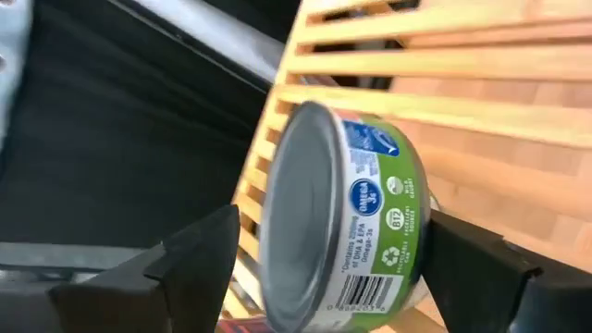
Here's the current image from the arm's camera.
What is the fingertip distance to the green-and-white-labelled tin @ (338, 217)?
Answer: 23 mm
